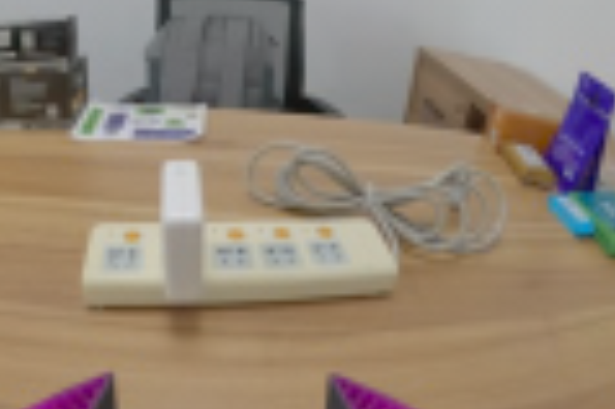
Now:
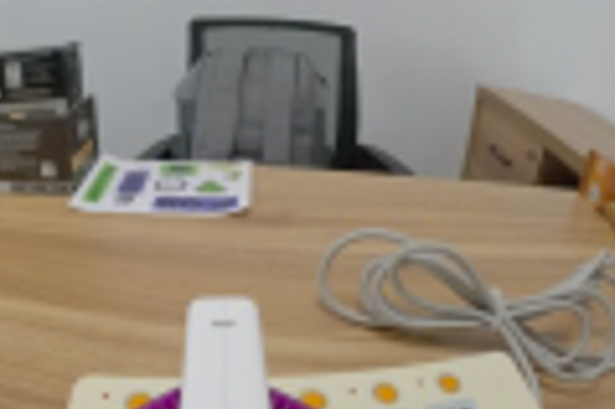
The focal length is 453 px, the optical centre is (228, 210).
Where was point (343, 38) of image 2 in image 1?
[293, 5]
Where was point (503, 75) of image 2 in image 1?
[449, 38]
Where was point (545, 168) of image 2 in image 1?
[471, 119]
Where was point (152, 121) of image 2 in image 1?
[124, 77]
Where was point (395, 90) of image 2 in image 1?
[345, 50]
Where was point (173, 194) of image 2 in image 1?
[147, 127]
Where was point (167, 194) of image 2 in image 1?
[143, 126]
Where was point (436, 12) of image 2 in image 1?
out of view
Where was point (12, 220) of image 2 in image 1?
[27, 148]
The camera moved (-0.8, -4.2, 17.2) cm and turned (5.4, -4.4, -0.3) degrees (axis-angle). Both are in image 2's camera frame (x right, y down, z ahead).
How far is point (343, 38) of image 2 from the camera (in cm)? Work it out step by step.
Same point in image 1: (293, 5)
Lens distortion: too large to triangulate
Depth ≈ 103.2 cm
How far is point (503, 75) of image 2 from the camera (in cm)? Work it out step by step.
Same point in image 1: (449, 38)
Lens distortion: too large to triangulate
Depth ≈ 150.0 cm
